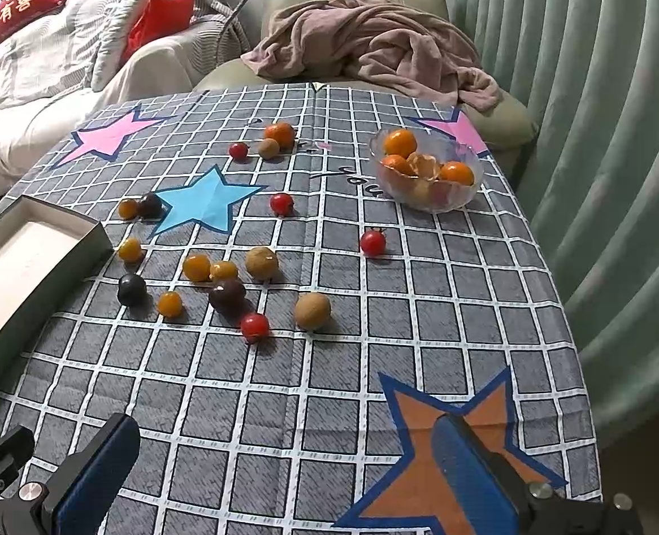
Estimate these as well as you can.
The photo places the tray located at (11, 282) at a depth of 25.5 cm.
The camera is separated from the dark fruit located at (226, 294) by 24.1 cm.
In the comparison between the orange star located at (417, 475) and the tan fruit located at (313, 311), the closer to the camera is the orange star.
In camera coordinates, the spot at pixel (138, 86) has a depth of 83.0 cm.
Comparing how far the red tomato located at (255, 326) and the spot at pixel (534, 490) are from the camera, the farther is the red tomato located at (255, 326).
